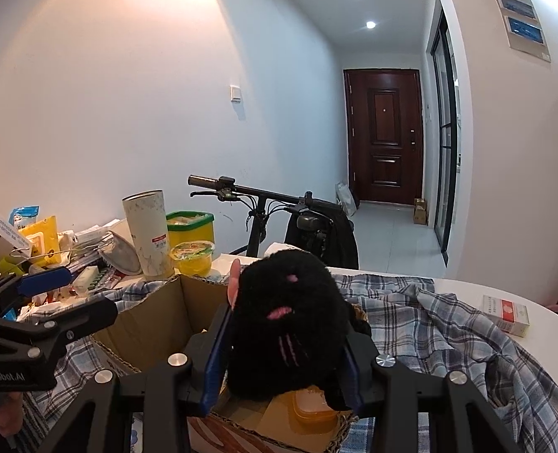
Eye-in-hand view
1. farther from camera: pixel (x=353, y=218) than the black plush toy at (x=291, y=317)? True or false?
True.
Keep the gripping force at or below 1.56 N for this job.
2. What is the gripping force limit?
1.56 N.
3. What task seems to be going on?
Moving a plush toy into or out of a cardboard box.
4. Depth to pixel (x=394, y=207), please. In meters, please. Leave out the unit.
3.73
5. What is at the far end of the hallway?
It is a dark brown door.
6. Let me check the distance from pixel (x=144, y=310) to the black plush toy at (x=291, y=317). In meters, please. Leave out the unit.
0.21
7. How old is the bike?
Can't tell from the photo.
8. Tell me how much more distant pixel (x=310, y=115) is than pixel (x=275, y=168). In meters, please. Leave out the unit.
0.52
